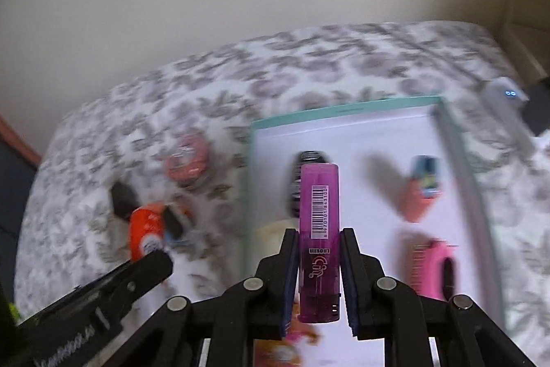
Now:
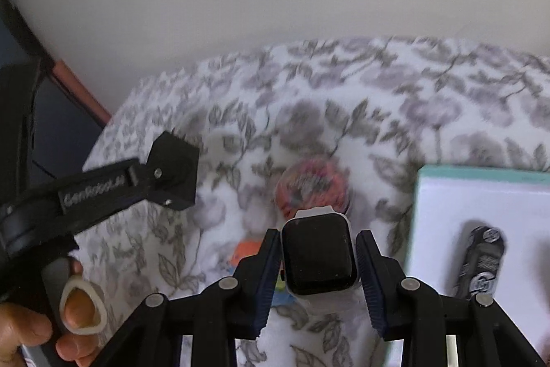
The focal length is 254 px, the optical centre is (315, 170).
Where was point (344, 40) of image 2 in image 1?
[215, 49]
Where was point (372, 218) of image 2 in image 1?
[229, 168]
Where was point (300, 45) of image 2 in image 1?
[184, 60]
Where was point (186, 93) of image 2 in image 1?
[103, 117]
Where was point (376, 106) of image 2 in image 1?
[232, 92]
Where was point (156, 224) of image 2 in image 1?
[93, 221]
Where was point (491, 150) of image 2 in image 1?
[320, 101]
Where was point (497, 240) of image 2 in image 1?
[315, 159]
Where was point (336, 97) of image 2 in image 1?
[205, 92]
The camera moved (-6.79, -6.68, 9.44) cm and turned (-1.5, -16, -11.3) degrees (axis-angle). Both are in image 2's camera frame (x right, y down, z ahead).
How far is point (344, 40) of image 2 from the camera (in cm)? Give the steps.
In image 1: (215, 49)
Lens distortion: too large to triangulate
Depth ≈ 37.5 cm
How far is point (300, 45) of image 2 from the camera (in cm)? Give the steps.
In image 1: (184, 60)
Lens distortion: too large to triangulate
Depth ≈ 40.7 cm
